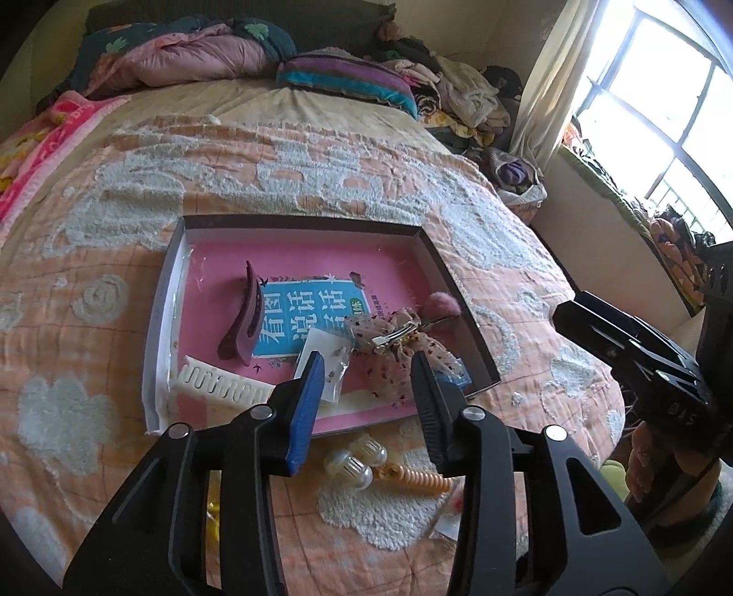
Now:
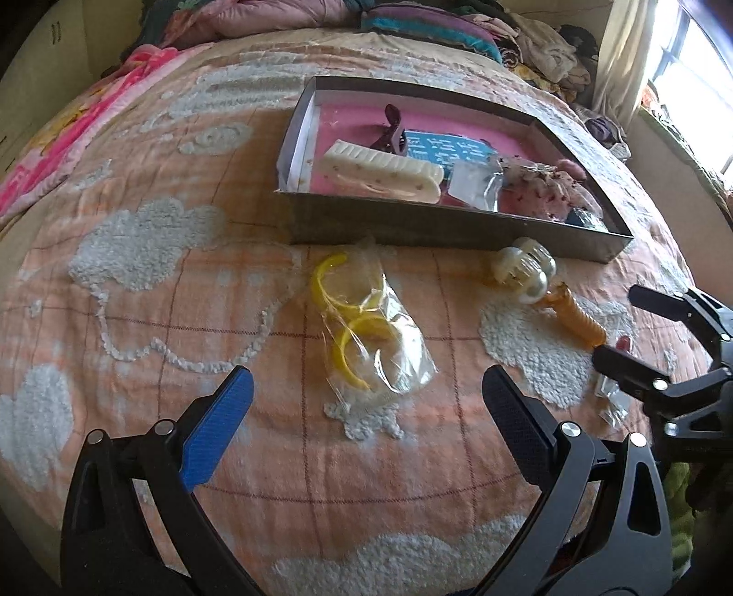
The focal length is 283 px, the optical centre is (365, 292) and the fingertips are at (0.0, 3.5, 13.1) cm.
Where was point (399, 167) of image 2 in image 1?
[234, 398]
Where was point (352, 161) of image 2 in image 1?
[197, 392]
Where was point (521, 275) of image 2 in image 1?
[346, 475]
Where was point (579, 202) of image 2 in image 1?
[435, 364]
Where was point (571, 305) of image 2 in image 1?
[403, 476]
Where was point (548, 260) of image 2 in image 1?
[378, 452]
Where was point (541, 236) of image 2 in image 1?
[374, 429]
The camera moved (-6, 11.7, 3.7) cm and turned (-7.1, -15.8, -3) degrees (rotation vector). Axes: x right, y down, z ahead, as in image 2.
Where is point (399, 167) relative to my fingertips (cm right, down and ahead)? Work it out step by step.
In image 1: (234, 398)
Lens distortion: too large to triangulate
Depth ≈ 15.0 cm
Right of the camera ≈ 1.9 cm
Down from the camera ≈ -7.1 cm
Offset = (right, down, depth) - fingertips = (1.9, -7.1, 15.0) - (0.0, 3.5, 13.1) = (1.9, -10.6, 1.9) cm
If I closed now, would that point be between the fingertips? no
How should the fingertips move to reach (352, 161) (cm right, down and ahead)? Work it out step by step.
In image 1: (197, 392)
Lens distortion: too large to triangulate
Depth ≈ 15.2 cm
Right of the camera ≈ -0.8 cm
Down from the camera ≈ -7.6 cm
Offset = (right, down, depth) - fingertips = (-0.8, -7.6, 15.2) - (0.0, 3.5, 13.1) = (-0.8, -11.1, 2.1) cm
If I closed now, would that point be between the fingertips? no
